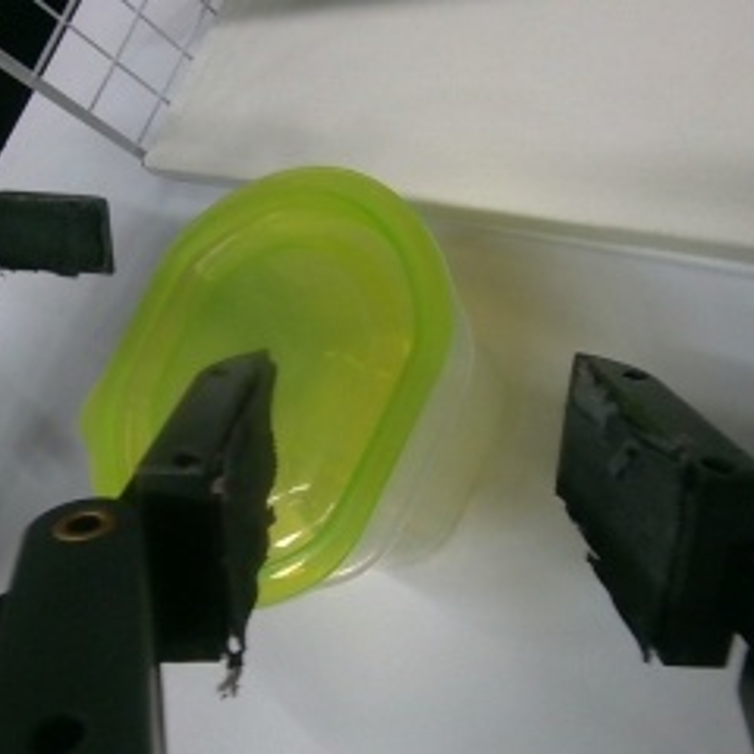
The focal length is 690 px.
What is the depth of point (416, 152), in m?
0.214
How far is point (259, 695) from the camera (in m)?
0.199
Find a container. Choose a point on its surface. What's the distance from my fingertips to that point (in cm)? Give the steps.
Where the fingertips would meet: pixel (404, 416), depth ≈ 11.2 cm
Container: pixel (303, 274), depth ≈ 16.3 cm
Forward = object depth - fingertip depth = 16.3 - 11.2 = 5.1 cm
Right of the fingertips ≈ -2.0 cm
Down from the fingertips ≈ -3.1 cm
Straight-line distance = sqrt(forward^2 + right^2 + down^2) = sqrt(5.1^2 + (-2.0)^2 + (-3.1)^2) = 6.3 cm
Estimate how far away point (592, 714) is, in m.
0.147
